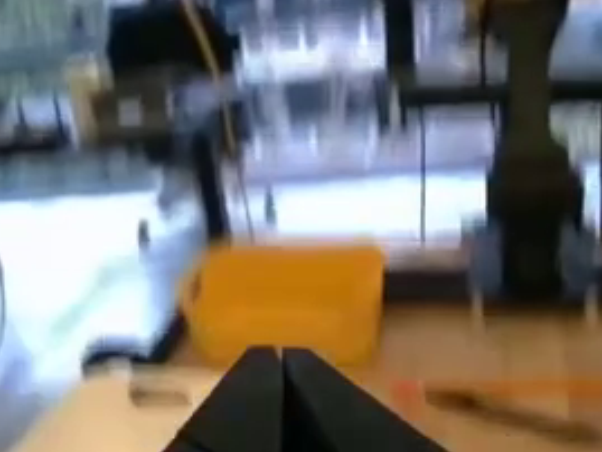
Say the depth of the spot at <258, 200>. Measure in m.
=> about 3.54m
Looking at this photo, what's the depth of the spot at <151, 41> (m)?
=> about 2.83m
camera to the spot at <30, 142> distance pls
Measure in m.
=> about 2.27m
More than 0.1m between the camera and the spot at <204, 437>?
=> no
